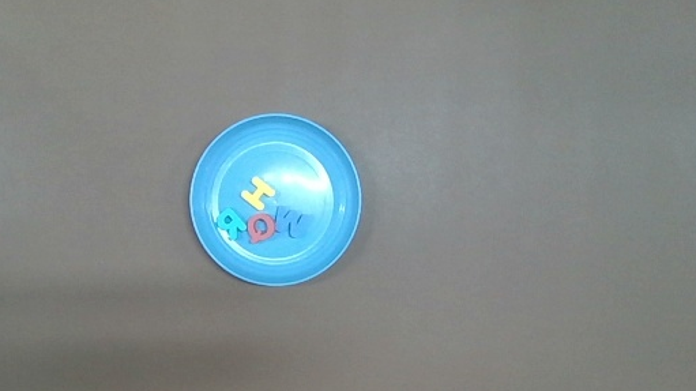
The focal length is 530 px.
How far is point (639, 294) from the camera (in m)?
0.64
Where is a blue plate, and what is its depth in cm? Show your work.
Pixel: (275, 194)
Endpoints: (275, 115), (275, 285)
Size in pixels = 285 - 115 = 170 px
Physical size ≈ 19.6 cm
Distance from the camera = focal length × physical size / size in pixels = 530 × 19.6 / 170 = 61.1 cm
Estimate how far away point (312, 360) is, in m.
0.65
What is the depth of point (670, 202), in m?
0.63
